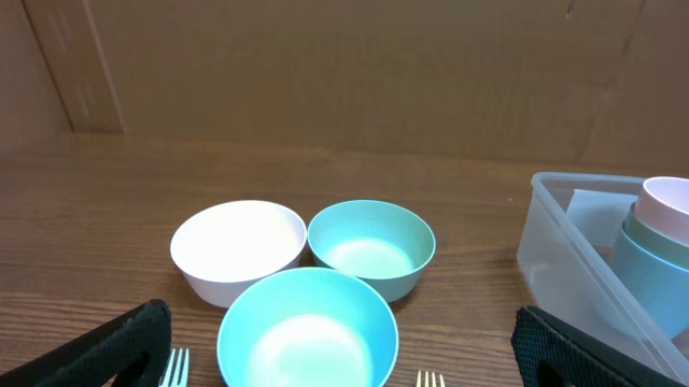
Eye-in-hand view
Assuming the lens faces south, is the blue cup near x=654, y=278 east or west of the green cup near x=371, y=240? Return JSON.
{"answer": "west"}
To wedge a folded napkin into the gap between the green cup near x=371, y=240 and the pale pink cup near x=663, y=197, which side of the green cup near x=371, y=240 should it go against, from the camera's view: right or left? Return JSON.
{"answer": "right"}
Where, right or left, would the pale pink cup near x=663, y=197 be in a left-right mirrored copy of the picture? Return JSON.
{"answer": "left"}
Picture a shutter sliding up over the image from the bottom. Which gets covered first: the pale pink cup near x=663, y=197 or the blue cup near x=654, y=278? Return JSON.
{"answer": "the blue cup"}
